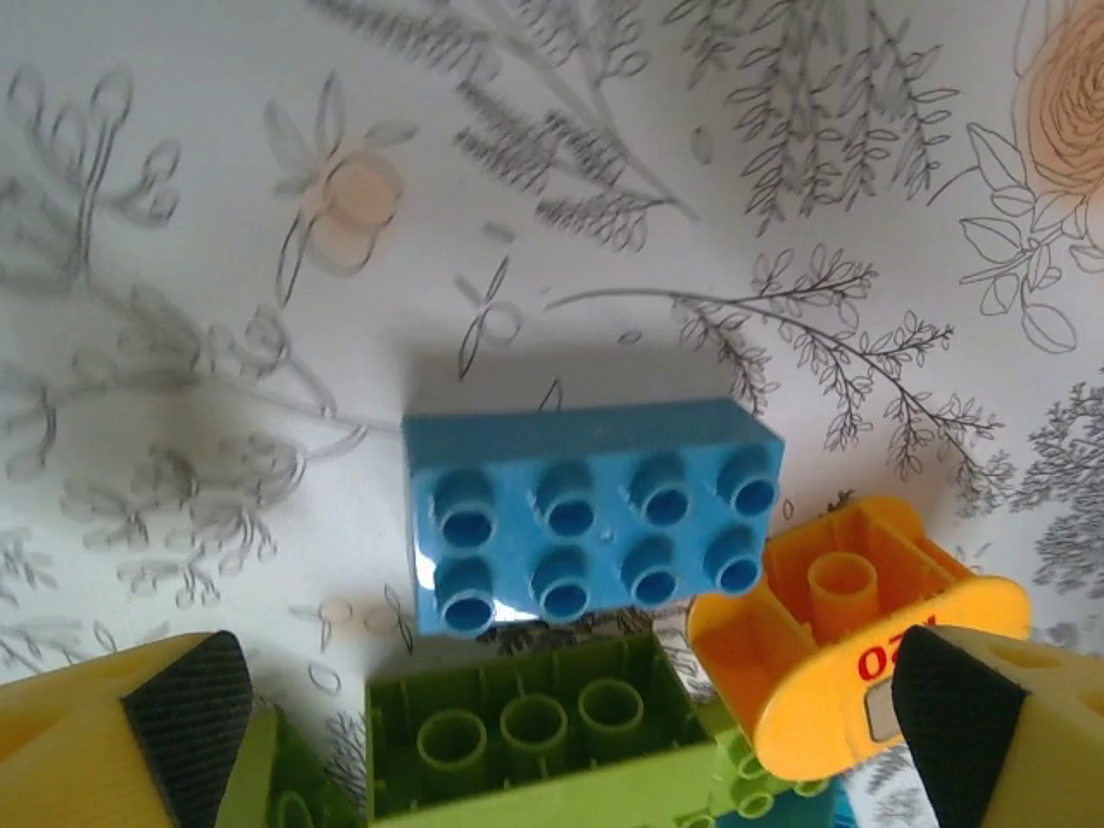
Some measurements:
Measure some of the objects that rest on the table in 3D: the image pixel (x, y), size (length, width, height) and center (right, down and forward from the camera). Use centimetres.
1. blue toy brick: [551, 516]; [6.1, 3.1, 2.4]; [0.7, 1.6, 11.8] cm

